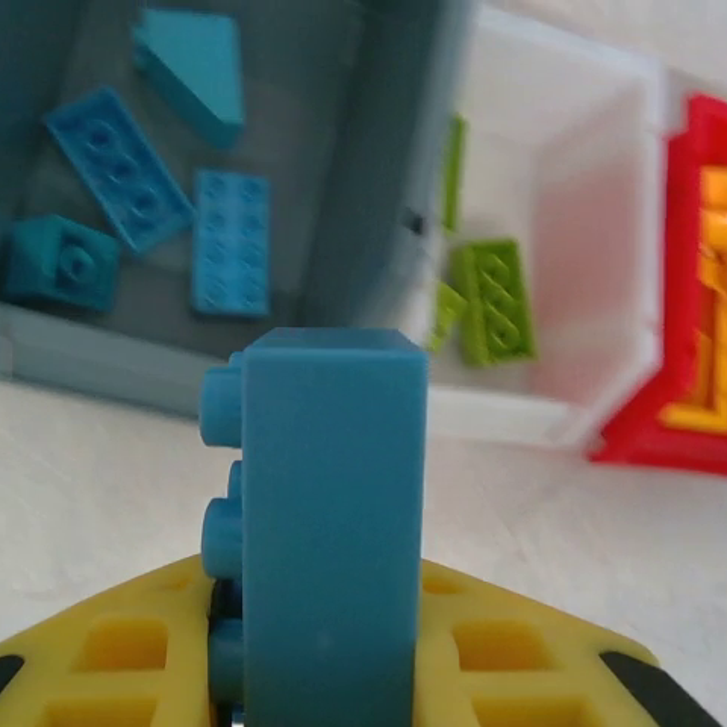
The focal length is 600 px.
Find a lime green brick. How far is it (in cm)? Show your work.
Location: (486, 268)
Endpoints: (482, 240), (500, 362)
Size in pixels = sqrt((500 - 482)**2 + (362 - 240)**2) = 123 px
Real size ~ 6.2 cm
Depth = focal length * real size / size in pixels = 600 * 6.2 / 123 = 30.2 cm
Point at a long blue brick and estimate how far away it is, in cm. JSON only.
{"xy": [332, 473], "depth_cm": 6.0}
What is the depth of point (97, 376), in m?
0.215
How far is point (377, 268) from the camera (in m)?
0.197
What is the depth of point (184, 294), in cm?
27.3
